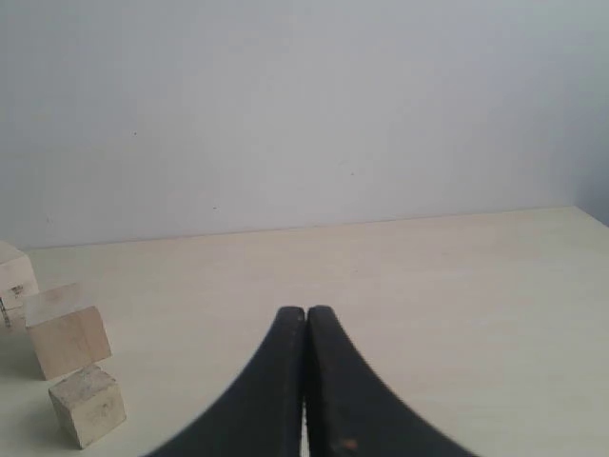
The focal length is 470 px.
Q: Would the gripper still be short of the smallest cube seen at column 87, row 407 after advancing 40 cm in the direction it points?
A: nope
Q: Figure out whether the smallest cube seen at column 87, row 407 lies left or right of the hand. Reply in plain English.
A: In this image, the smallest cube seen at column 87, row 407 sits on the gripper's left.
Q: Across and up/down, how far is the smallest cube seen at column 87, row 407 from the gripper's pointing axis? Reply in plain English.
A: The sideways and vertical offset from the gripper's axis to the smallest cube seen at column 87, row 407 is 16.3 cm to the left and 19.2 cm down.
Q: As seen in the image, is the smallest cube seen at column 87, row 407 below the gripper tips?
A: Yep.
